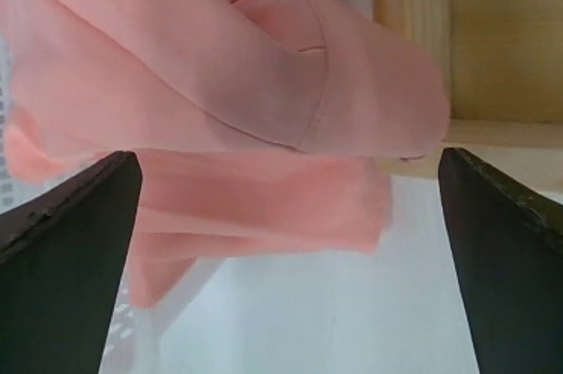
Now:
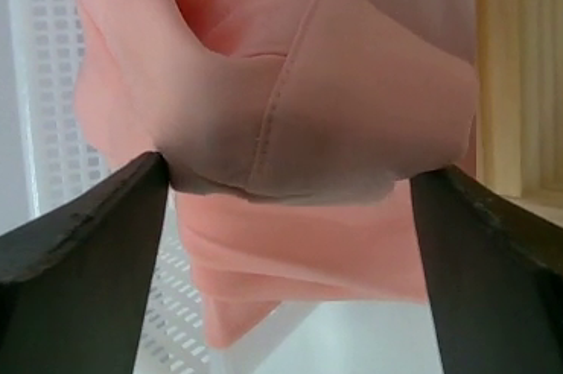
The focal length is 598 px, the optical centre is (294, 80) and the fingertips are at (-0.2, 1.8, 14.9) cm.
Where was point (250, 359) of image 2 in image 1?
[167, 316]
